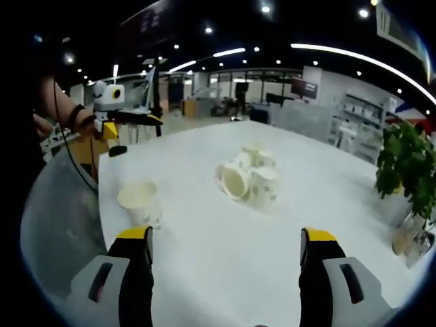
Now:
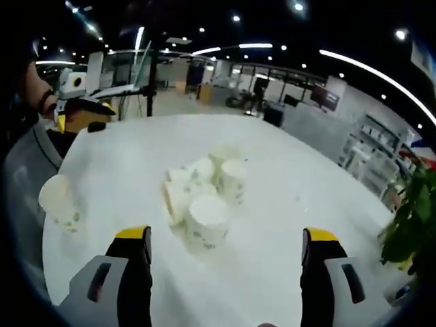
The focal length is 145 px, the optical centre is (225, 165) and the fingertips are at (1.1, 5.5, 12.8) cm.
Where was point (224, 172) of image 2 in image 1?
[263, 156]
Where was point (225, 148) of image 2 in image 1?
[252, 142]
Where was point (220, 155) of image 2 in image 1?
[252, 147]
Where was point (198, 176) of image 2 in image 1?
[243, 166]
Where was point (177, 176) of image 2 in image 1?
[231, 166]
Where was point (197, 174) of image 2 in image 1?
[241, 164]
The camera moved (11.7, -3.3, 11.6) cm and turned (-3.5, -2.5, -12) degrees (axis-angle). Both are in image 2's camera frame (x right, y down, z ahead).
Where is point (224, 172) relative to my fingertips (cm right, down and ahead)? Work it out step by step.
Match in image 1: (263, 156)
Lens distortion: small
With the camera's turn undone = (263, 156) rotated by (3.5, 2.5, 12) degrees = (272, 156)
Shift in x = 272 - 224 = 48 px
Pixels from centre = 272 - 225 = 47 px
Depth = (focal length · move right - pixels from centre · move ahead) / shift = (145 · 11.7 - 47 · 11.6) / 48 = (1696.5 - 545.2) / 48 = 1151.3 / 48 = 24.0 cm
Right of the camera ≈ -0.1 cm
Down from the camera ≈ 1.0 cm
From the fingertips = (right, down, depth) - fingertips = (-0.1, 1.0, 24.0) - (1.1, 5.5, 12.8) = (-1.2, -4.5, 11.2) cm
Between the fingers? no
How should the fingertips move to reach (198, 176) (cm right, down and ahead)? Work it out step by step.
Match in image 1: (243, 166)
Lens distortion: small
With the camera's turn undone = (243, 166) rotated by (3.5, 2.5, 12) degrees = (250, 162)
Shift in x = 250 - 198 = 52 px
Pixels from centre = 250 - 225 = 25 px
Depth = (focal length · move right - pixels from centre · move ahead) / shift = (145 · 11.7 - 25 · 11.6) / 52 = (1696.5 - 290) / 52 = 1406.5 / 52 = 27.0 cm
Right of the camera = (x - centre x) · depth / focal length = (198 - 225) · 27.0 / 145 = -5.0 cm
Down from the camera = (y - centre y) · depth / focal length = (176 - 165) · 27.0 / 145 = 2.0 cm
From the fingertips = (right, down, depth) - fingertips = (-5.0, 2.0, 27.0) - (1.1, 5.5, 12.8) = (-6.1, -3.5, 14.2) cm
Between the fingers? no
